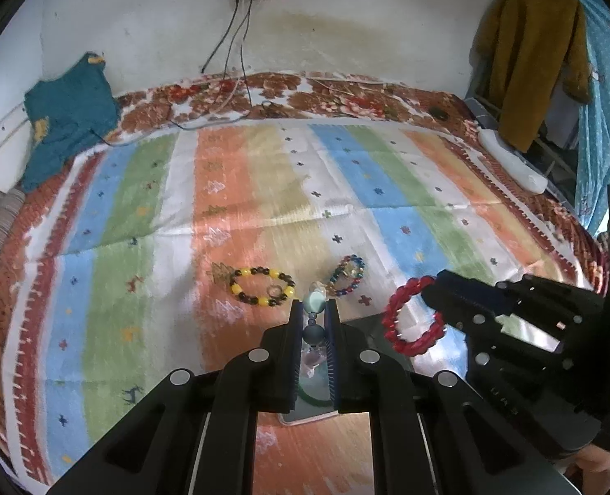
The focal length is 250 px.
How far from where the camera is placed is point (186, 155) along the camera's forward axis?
20.58 inches

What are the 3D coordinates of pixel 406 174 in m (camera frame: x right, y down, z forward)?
(0.257, -0.187, 0.590)

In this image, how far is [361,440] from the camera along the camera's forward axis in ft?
0.702

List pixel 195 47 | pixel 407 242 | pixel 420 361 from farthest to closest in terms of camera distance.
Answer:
pixel 195 47 → pixel 407 242 → pixel 420 361

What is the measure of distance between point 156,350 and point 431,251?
18.51 inches

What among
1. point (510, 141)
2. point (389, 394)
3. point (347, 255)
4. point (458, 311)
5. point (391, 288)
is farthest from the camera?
point (510, 141)

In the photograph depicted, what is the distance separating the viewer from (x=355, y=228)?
17.10 inches

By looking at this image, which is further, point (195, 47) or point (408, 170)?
point (195, 47)

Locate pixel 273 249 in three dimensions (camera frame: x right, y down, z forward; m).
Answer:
(-0.048, 0.004, 0.391)

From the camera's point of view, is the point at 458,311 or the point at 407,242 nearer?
the point at 458,311

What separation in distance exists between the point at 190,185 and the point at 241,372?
0.474 m

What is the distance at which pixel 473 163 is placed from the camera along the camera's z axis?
749 mm

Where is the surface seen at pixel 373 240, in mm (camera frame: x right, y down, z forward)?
(118, -11, 423)

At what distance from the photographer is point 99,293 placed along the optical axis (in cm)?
28.7

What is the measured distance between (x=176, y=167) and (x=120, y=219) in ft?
0.582

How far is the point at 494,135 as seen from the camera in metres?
0.823

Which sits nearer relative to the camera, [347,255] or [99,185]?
[347,255]

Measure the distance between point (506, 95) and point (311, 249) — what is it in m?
1.214

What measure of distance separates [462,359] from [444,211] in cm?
34.7

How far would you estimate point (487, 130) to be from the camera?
2.802ft

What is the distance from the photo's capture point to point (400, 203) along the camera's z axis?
50.5 centimetres

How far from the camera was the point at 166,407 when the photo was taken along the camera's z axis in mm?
50

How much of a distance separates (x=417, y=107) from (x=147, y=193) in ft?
3.490
